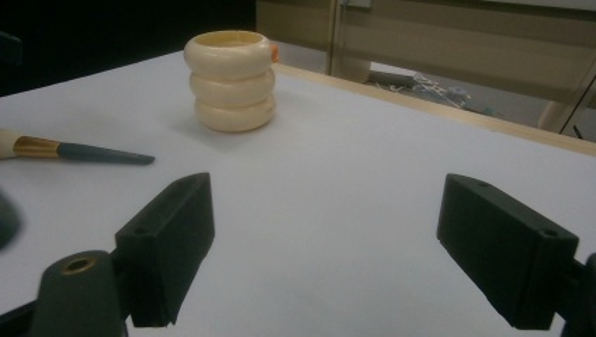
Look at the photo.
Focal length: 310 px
object width the cup:
9.6 cm
depth to the cup:
31.7 cm
